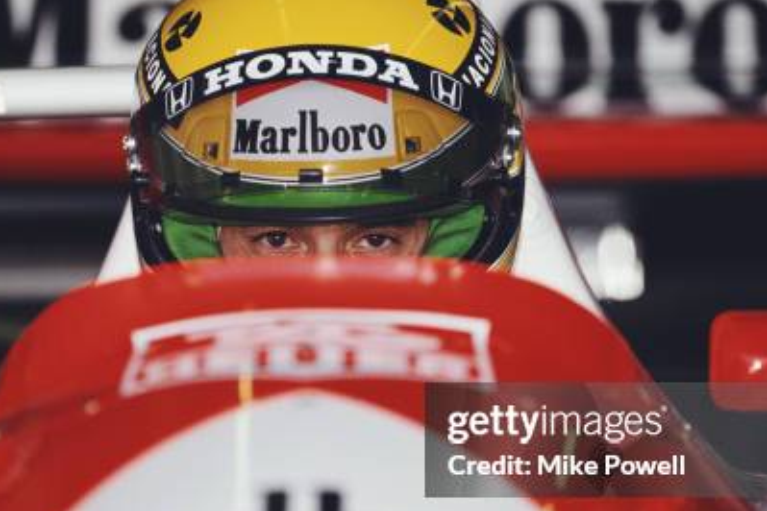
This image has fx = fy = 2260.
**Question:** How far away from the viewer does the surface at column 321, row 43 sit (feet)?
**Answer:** 5.2 feet.

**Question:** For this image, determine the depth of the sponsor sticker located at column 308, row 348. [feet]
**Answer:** 3.8 feet.

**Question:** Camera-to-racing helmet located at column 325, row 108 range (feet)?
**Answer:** 5.1 feet.

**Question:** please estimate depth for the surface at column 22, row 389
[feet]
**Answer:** 4.1 feet.

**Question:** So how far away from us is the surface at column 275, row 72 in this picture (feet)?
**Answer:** 5.1 feet.

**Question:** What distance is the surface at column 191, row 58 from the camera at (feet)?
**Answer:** 5.4 feet.

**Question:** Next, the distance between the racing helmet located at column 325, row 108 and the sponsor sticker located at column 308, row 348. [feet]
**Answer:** 1.4 feet.

